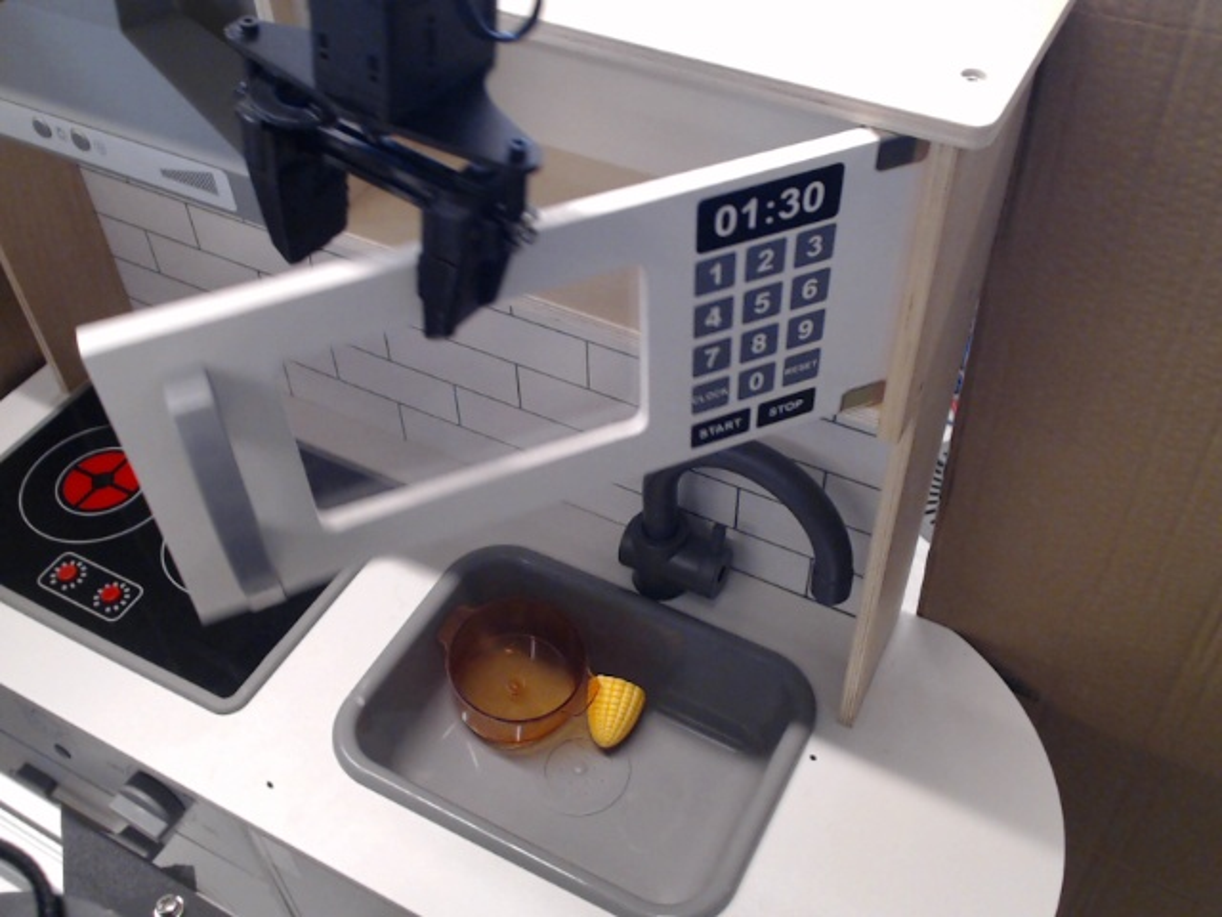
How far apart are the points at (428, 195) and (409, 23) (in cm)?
4.8
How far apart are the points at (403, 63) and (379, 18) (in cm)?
1.4
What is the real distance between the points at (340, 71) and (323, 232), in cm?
7.6
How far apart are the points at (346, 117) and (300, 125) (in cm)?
3.2
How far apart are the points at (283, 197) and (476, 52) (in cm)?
7.2
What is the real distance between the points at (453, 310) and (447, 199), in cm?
3.6
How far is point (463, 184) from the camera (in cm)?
30.9
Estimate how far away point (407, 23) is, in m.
0.28
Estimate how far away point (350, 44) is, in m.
0.29
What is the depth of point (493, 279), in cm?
34.8
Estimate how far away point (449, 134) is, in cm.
30.2
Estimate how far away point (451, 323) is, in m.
0.34
